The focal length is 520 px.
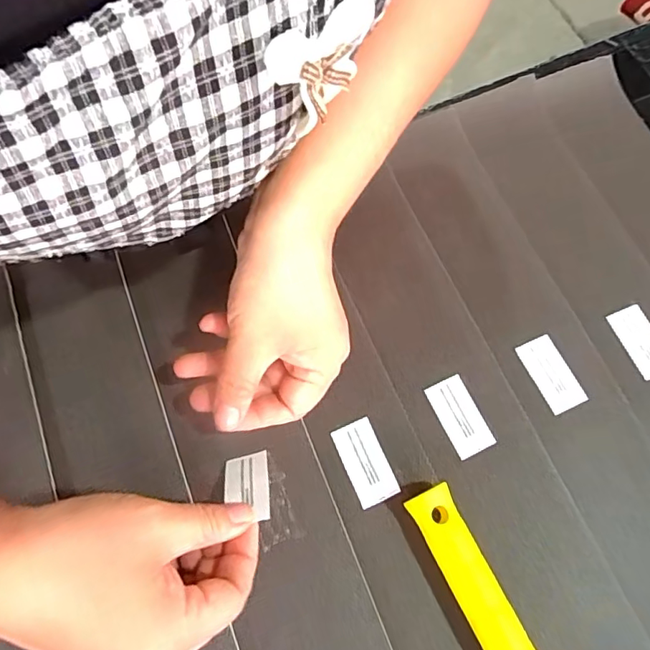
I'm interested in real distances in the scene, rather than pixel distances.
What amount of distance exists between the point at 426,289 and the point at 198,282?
0.526 feet

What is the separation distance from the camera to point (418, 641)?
287 mm

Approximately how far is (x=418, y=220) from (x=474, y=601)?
0.25 metres

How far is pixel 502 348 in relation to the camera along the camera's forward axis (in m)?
0.35

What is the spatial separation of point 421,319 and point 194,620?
22.6 cm

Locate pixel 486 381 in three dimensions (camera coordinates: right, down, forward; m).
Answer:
(0.107, 0.038, 0.342)

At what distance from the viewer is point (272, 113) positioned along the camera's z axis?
0.20 m

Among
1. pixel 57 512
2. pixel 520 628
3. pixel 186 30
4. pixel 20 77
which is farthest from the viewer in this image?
pixel 520 628

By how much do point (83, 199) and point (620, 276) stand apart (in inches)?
14.04

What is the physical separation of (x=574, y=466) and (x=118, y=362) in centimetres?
30.2

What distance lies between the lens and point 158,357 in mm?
344

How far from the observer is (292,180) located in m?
0.27

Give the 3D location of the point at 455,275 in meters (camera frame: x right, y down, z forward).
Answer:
(0.094, -0.035, 0.370)

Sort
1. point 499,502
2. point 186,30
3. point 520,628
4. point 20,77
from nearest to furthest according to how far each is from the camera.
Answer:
point 20,77 < point 186,30 < point 520,628 < point 499,502

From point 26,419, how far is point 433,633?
0.902 feet

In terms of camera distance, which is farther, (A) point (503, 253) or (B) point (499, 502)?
(A) point (503, 253)

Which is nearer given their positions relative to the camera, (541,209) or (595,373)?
(595,373)

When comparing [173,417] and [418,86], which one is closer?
[418,86]

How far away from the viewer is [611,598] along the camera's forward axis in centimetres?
30.2

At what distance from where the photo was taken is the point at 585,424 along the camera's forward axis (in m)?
0.34

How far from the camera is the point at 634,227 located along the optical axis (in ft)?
1.30

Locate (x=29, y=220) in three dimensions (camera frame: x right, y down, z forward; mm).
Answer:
(-105, -37, 186)

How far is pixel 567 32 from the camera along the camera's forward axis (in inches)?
61.71
